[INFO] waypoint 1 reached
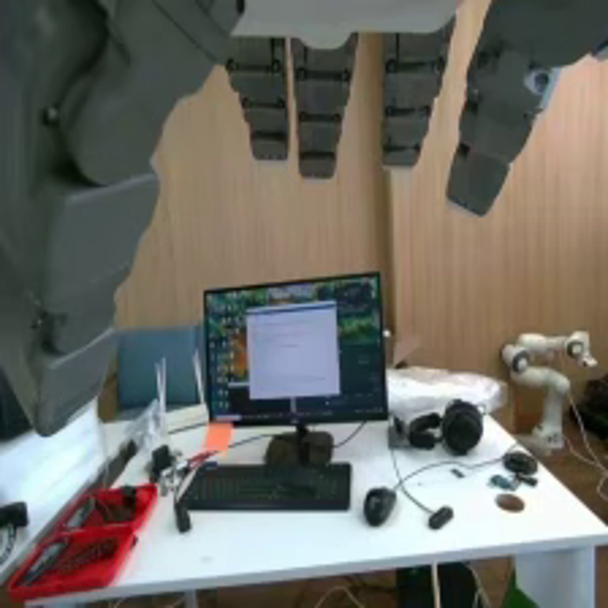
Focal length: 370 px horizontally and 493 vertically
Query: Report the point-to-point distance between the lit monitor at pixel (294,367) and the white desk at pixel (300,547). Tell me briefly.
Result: Approximately 0.40 metres.
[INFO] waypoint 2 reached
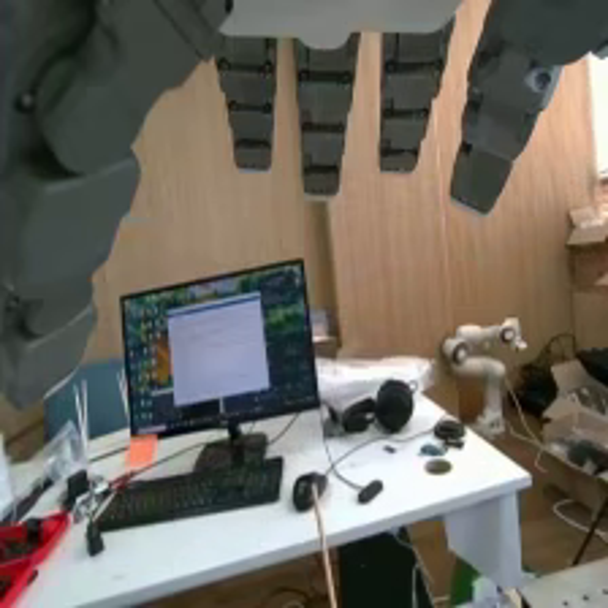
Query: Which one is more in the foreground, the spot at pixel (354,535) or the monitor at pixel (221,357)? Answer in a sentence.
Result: The spot at pixel (354,535) is closer to the camera.
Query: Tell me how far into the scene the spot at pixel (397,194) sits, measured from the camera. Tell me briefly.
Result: About 2.71 metres from the camera.
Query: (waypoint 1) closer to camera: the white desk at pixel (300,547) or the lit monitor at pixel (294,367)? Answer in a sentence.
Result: The white desk is closer.
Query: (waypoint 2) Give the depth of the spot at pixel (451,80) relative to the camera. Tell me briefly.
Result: Estimated at 2.82 metres.
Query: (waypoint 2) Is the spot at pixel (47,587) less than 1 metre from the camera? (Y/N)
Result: Y
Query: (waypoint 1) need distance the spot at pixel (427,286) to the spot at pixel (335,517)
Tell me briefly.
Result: Just about 1.98 metres.
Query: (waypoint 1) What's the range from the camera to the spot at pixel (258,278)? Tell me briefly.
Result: Around 2.88 metres.
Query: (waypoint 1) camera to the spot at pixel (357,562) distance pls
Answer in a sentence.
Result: That's 0.74 metres.
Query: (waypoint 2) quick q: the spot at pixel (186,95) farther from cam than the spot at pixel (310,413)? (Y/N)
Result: Y
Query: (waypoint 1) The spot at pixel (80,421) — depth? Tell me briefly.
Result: About 1.23 metres from the camera.
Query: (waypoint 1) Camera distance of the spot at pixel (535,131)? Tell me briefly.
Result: Looks like 2.63 metres.
